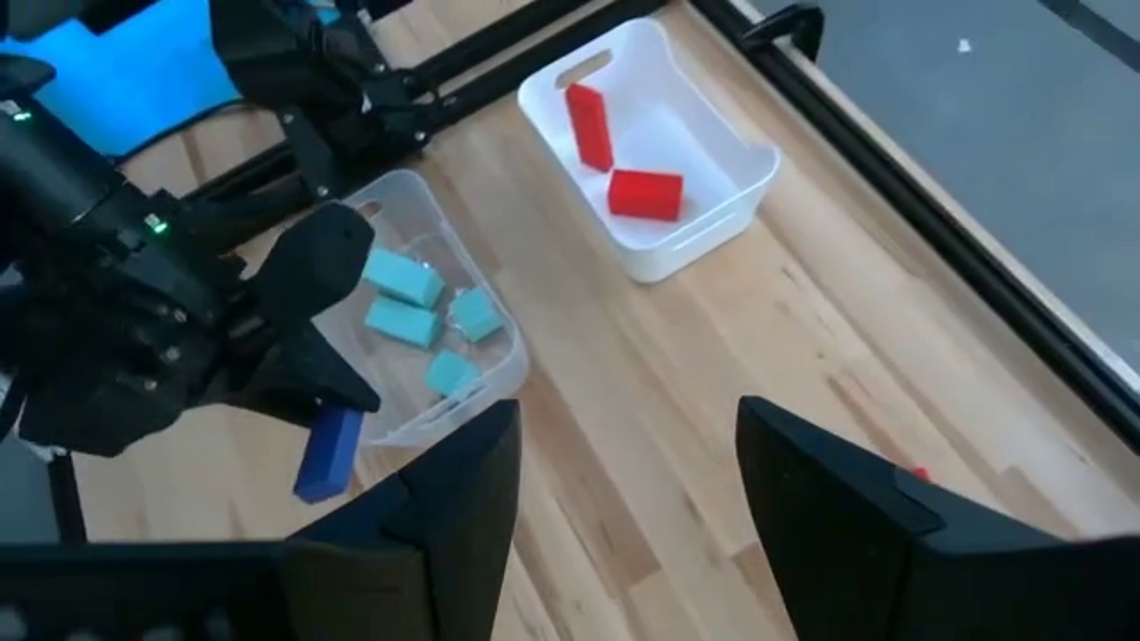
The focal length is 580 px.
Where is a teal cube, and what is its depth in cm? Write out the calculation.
Location: (472, 312)
Edge pixels: (461, 294), (488, 335)
Size in the image = sqrt((488 - 461)**2 + (335 - 294)**2) = 49 px
Physical size ~ 4.1 cm
Depth = focal length * physical size / size in the image = 580 * 4.1 / 49 = 48.5 cm
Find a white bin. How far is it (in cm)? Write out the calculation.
Location: (674, 139)
Edge pixels: (581, 190), (711, 106)
Size in the image = sqrt((711 - 581)**2 + (190 - 106)**2) = 155 px
Physical size ~ 13.5 cm
Depth = focal length * physical size / size in the image = 580 * 13.5 / 155 = 50.5 cm
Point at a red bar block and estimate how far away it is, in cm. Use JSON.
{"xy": [583, 98], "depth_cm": 45.6}
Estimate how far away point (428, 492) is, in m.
0.070
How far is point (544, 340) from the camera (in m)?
0.487
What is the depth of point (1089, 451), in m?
0.403
